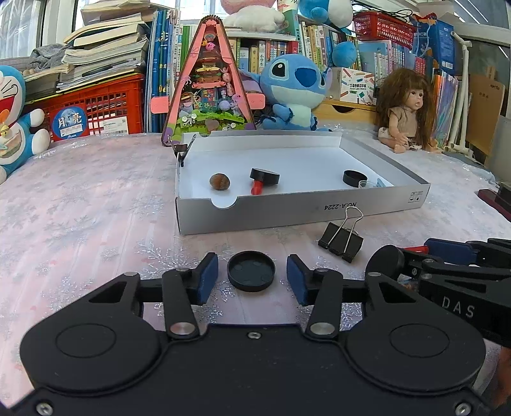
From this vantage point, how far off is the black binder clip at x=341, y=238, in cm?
18.7 cm
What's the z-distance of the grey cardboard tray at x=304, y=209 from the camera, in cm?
20.8 cm
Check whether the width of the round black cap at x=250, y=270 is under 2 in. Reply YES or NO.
YES
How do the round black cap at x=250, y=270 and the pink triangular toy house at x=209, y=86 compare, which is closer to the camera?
the round black cap
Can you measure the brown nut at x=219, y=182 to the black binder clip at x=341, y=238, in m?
0.142 m
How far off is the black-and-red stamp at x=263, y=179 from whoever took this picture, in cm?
26.6 cm
